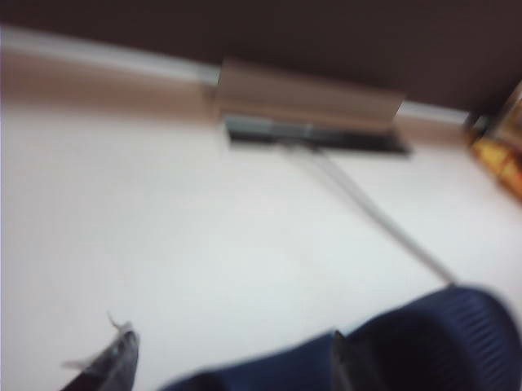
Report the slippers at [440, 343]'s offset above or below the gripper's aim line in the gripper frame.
13.5 cm down

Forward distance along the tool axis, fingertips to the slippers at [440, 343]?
11.3 cm

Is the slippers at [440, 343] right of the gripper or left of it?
Right

